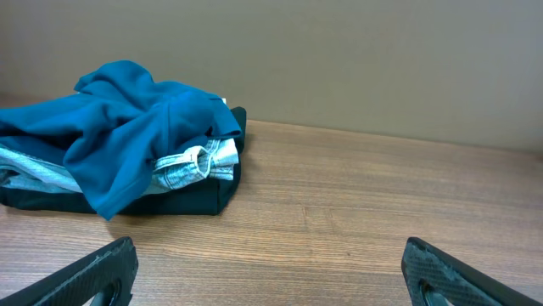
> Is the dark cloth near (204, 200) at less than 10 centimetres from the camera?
no
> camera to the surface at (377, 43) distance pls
54.5 centimetres
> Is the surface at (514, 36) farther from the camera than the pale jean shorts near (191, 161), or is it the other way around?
the surface at (514, 36)
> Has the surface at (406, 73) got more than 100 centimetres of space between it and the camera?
no
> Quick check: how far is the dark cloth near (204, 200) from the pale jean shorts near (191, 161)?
6.0 centimetres
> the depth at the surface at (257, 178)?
43.2 centimetres
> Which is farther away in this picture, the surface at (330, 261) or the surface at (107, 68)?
the surface at (107, 68)
